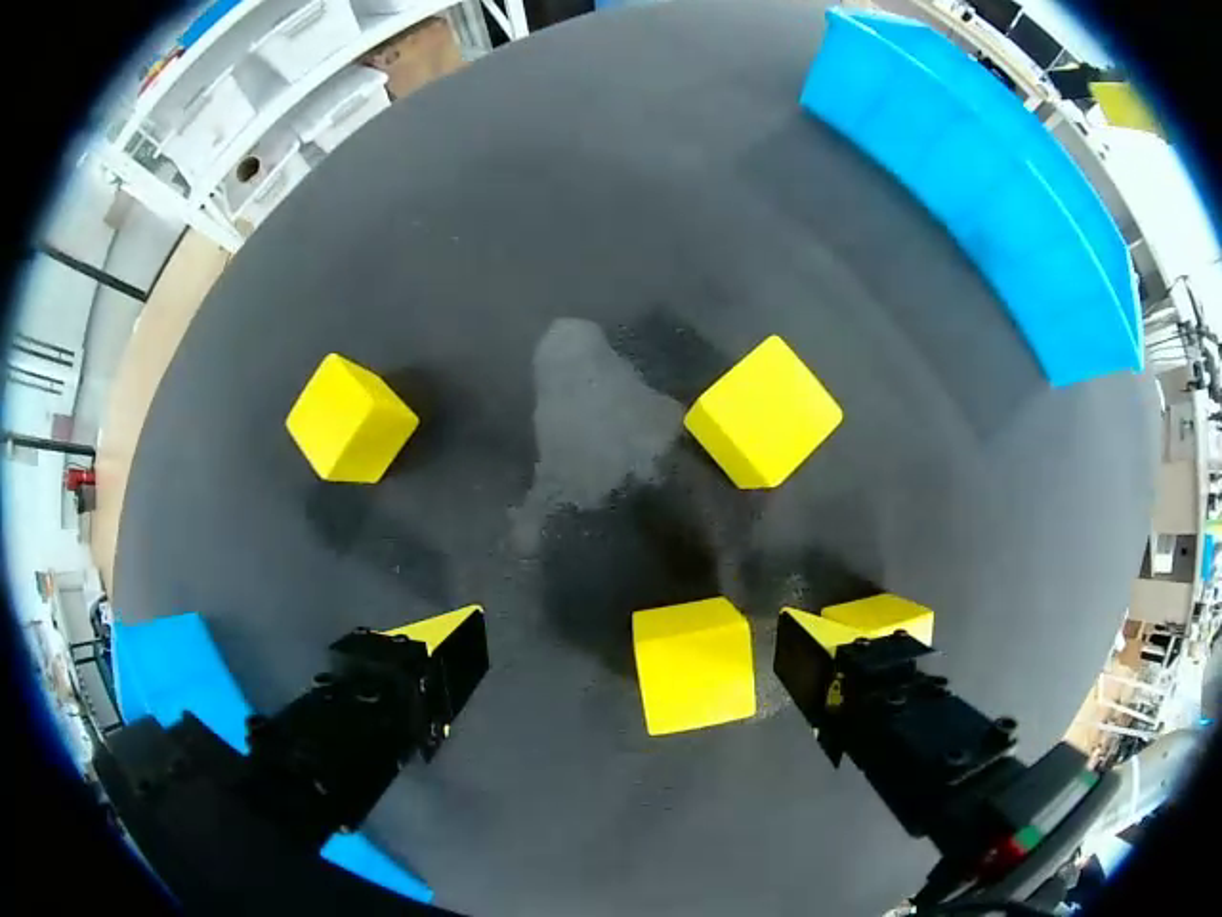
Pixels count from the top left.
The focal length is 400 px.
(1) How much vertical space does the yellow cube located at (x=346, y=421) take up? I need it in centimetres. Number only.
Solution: 3.0
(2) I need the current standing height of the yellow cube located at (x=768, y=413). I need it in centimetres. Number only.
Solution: 3.1
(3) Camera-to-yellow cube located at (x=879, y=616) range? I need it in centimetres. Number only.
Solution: 10.3
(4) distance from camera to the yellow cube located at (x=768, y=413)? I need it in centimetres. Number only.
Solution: 9.6
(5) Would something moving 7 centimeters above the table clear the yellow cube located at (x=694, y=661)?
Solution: yep
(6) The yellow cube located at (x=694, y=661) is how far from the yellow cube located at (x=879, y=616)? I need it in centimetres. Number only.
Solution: 6.3
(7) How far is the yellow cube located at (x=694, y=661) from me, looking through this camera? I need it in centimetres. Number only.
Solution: 9.2
